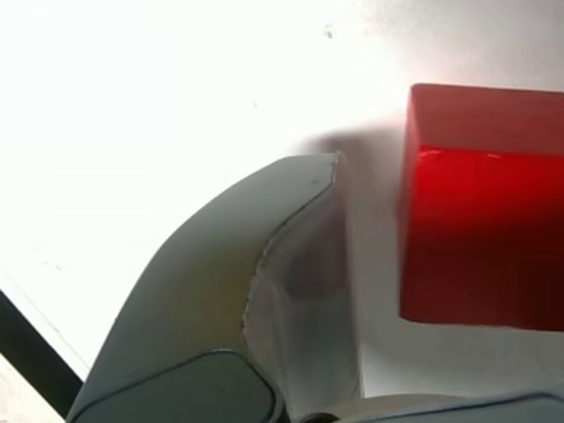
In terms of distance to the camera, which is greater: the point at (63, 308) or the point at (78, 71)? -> point at (63, 308)
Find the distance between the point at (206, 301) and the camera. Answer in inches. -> 3
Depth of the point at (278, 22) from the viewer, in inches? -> 5
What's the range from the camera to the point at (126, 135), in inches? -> 6
